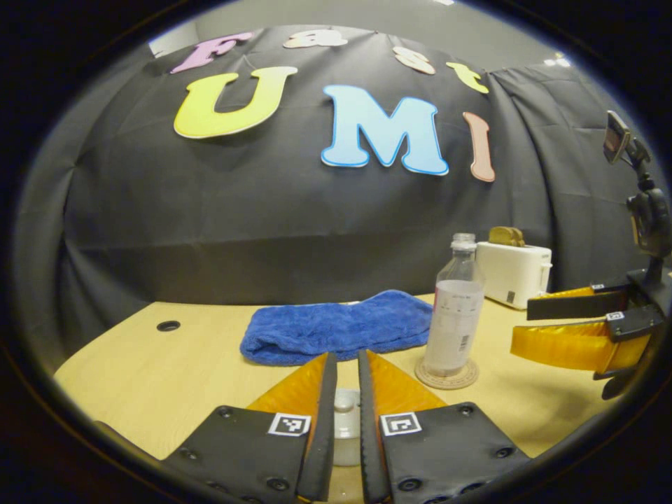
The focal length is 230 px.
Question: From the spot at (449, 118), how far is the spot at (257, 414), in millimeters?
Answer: 862 millimeters

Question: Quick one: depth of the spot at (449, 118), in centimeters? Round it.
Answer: 55 centimeters

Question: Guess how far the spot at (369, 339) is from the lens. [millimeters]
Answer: 319 millimeters

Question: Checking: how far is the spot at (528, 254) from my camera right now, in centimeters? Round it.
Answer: 36 centimeters

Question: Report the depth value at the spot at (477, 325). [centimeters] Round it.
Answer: 21 centimeters

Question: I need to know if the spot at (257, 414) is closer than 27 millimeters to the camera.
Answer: no

